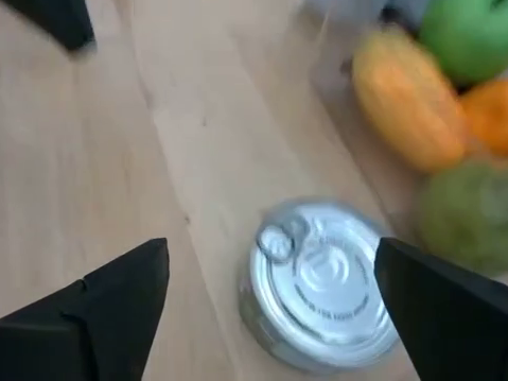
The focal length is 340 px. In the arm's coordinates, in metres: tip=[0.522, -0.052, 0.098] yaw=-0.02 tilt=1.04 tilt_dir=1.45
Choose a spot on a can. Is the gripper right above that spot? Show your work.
Can: at (327, 284)
Spot straight below the gripper: (225, 334)
Gap right in the image ≈ 0.048 m
Gap up in the image ≈ 0.018 m
Image right, in the arm's axes = (cos(yaw), sin(yaw)) = (cos(-0.02), sin(-0.02)) = (1.000, -0.020)
Image up, in the arm's axes = (-sin(yaw), cos(yaw)) = (0.020, 1.000)
Move = gap right · image right + gap up · image up = 0.048 · (1.000, -0.020) + 0.018 · (0.020, 1.000) = (0.048, 0.017) m
New position = tip + move = (0.522, -0.052) + (0.048, 0.017) = (0.570, -0.035) m
Length of the move = √(0.048² + 0.017²) = 0.051 m
Lined up (within 0.02 m)? 0.051 ≥ 0.02, so no
